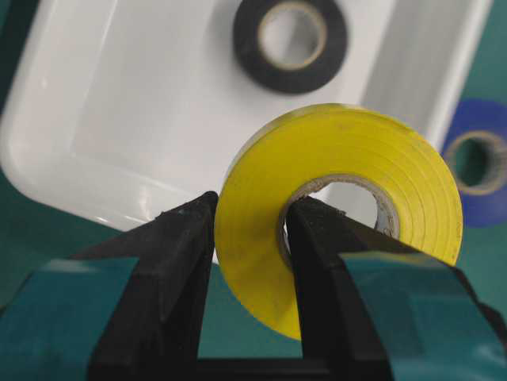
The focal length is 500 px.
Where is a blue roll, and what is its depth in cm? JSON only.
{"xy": [479, 121], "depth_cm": 29.0}
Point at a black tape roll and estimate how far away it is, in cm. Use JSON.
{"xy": [305, 78], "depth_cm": 28.4}
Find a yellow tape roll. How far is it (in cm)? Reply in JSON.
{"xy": [321, 140], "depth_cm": 13.2}
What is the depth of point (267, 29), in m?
0.297
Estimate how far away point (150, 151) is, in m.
0.306
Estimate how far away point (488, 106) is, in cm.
28.9
